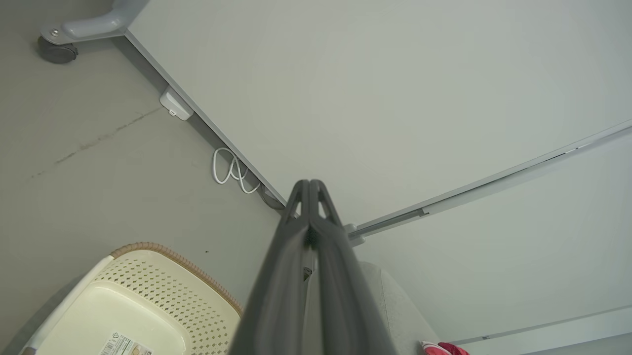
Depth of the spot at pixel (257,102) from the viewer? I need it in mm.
694 millimeters
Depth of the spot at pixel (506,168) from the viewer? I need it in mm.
751 millimeters
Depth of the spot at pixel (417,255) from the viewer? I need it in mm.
1011 millimeters
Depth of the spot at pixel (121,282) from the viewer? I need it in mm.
406 millimeters
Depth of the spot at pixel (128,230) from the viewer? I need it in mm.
485 millimeters
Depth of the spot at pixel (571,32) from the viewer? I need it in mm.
525 millimeters
